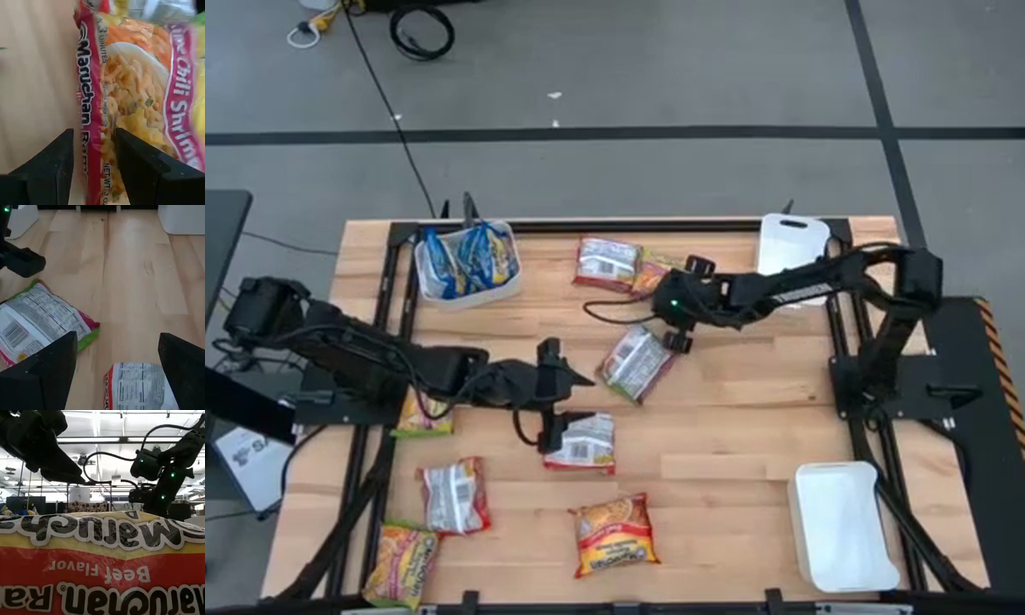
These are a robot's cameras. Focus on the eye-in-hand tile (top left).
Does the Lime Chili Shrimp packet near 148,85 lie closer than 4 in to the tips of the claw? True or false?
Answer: True.
